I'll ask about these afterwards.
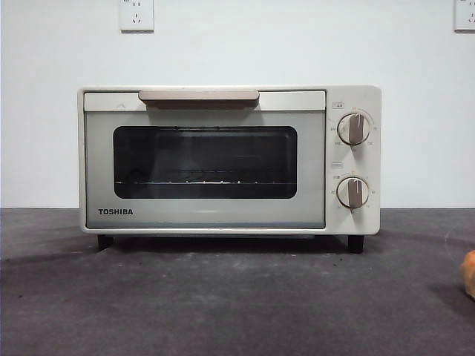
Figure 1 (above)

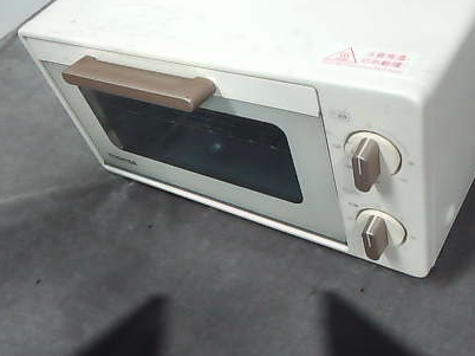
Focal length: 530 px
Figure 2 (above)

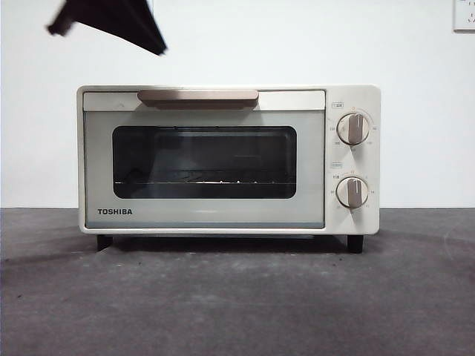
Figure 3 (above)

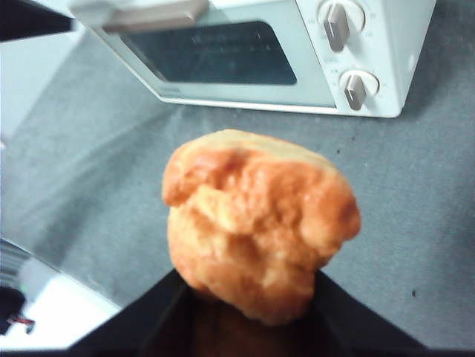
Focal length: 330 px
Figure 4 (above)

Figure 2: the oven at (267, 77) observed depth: 13.2 inches
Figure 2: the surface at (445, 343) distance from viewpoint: 15.4 inches
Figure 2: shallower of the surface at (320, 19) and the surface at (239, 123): the surface at (320, 19)
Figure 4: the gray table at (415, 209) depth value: 12.5 inches
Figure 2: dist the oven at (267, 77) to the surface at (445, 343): 9.3 inches
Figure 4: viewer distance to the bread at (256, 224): 3.0 inches
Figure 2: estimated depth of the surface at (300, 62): 12.9 inches
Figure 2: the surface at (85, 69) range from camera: 16.5 inches
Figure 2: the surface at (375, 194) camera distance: 14.0 inches
